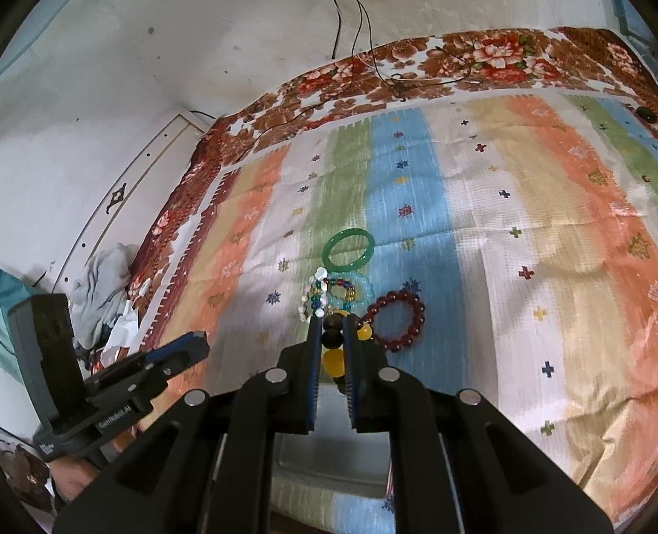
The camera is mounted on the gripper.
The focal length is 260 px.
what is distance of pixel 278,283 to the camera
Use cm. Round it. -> approx. 38 centimeters
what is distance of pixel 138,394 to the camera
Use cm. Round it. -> approx. 11 centimeters
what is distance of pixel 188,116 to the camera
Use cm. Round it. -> approx. 104 centimeters
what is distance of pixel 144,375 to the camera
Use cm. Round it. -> approx. 12 centimeters
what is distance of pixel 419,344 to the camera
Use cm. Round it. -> approx. 25 centimeters
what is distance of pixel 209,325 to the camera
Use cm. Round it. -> approx. 39 centimeters
